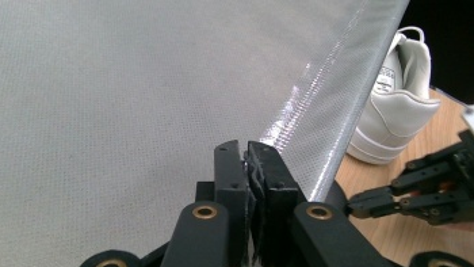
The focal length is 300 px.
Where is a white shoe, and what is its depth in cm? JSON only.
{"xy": [400, 109], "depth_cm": 30.7}
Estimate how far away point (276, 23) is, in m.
0.166
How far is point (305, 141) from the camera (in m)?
0.125
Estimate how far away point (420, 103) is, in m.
0.302
